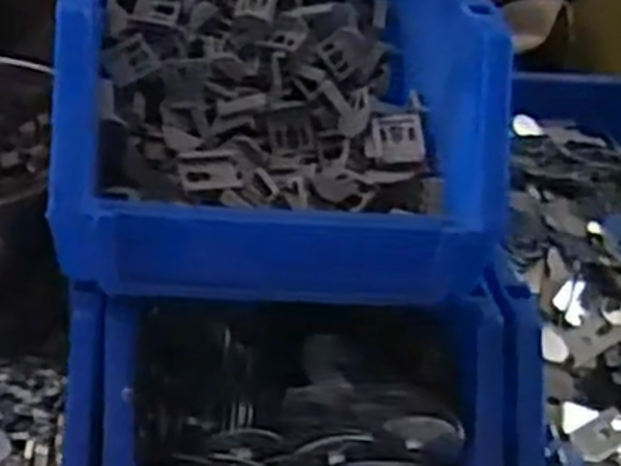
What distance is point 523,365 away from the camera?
497mm

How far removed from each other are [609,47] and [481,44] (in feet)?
1.577

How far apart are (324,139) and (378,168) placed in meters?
0.050

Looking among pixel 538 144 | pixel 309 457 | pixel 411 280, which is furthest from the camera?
pixel 538 144

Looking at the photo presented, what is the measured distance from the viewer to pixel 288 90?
553 mm

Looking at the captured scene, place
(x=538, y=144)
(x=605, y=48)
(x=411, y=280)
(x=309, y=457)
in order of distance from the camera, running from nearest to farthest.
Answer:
(x=411, y=280)
(x=309, y=457)
(x=538, y=144)
(x=605, y=48)

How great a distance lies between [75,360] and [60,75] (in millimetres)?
145

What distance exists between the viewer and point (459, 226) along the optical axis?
42.6 centimetres

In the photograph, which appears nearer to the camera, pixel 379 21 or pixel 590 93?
pixel 379 21

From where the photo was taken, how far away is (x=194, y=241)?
1.423 ft

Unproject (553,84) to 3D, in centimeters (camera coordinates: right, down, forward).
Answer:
(18.4, -11.3, 75.2)

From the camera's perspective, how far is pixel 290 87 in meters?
0.552

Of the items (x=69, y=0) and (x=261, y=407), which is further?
(x=261, y=407)

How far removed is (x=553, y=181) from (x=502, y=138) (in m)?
0.282

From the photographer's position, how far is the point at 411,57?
0.547 m

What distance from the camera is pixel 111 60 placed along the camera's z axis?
542mm

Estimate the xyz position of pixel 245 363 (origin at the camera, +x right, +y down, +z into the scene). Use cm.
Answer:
(-3.8, 7.6, 57.1)

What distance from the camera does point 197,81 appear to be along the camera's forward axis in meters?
0.546

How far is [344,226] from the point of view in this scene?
43.8 centimetres

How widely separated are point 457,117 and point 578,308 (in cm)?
21.5

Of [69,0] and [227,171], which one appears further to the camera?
[227,171]

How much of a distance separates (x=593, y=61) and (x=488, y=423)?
0.487 meters

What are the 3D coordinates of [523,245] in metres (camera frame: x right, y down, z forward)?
(0.135, 0.008, 0.637)
